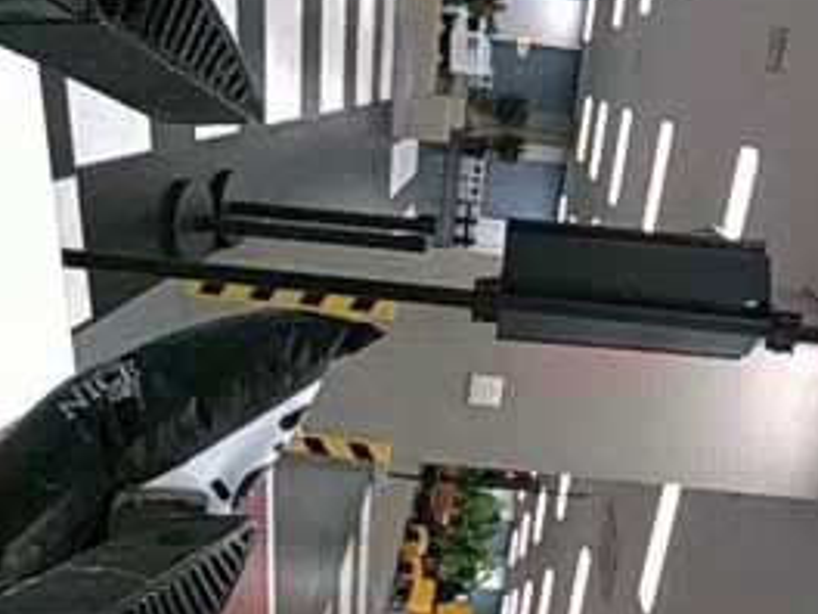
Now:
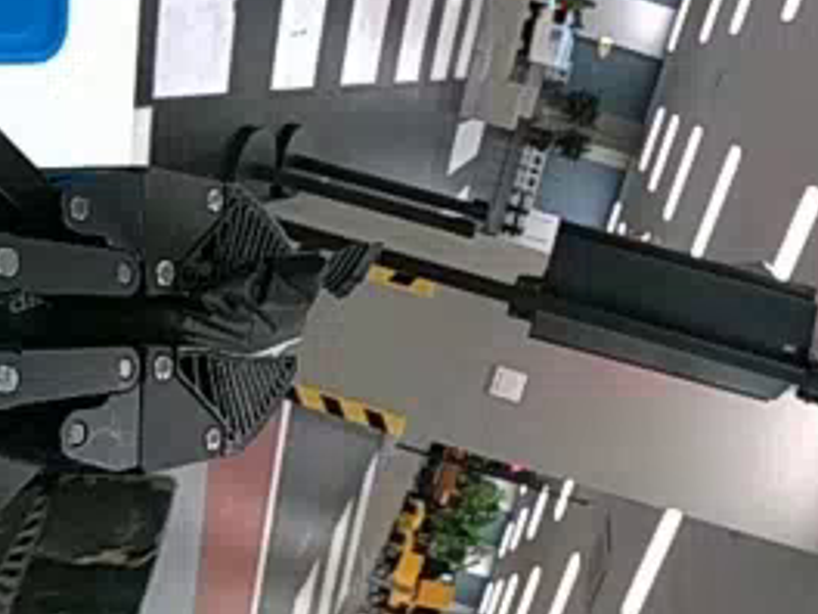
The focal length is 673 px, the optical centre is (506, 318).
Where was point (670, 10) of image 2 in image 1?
[580, 1]
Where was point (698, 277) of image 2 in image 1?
[650, 250]
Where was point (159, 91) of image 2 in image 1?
[80, 159]
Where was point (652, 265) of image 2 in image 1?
[603, 246]
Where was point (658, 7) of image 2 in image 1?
[567, 0]
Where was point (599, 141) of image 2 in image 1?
[534, 139]
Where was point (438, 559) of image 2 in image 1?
[450, 581]
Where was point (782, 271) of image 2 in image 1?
[732, 231]
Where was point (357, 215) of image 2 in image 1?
[306, 251]
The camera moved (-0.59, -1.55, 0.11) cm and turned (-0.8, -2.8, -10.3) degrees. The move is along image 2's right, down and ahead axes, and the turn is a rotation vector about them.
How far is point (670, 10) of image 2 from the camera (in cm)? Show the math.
Same point in image 1: (580, 1)
Lens distortion: small
Corrected for the turn = (580, 1) rotated by (0.8, 2.8, 10.3) degrees = (671, 8)
Disparity in y = 8 - 10 = -2 px, too small to triangulate
Estimated depth ≈ 966.4 cm
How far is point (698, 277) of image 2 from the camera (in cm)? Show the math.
Same point in image 1: (650, 250)
Lens distortion: small
Corrected for the turn = (650, 250) rotated by (0.8, 2.8, 10.3) degrees = (696, 270)
Disparity in y = 270 - 277 = -7 px, too small to triangulate
Estimated depth ≈ 168.9 cm
